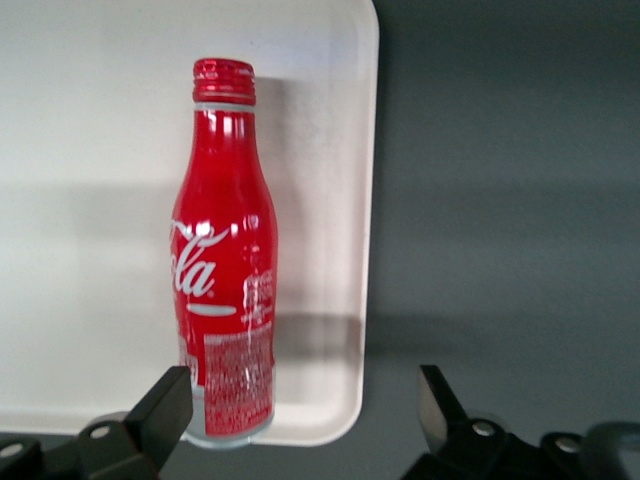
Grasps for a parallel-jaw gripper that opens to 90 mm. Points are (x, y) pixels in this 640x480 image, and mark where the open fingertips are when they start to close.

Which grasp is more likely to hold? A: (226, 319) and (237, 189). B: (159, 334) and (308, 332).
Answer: B

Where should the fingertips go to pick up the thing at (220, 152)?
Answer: [[164, 256], [299, 257]]

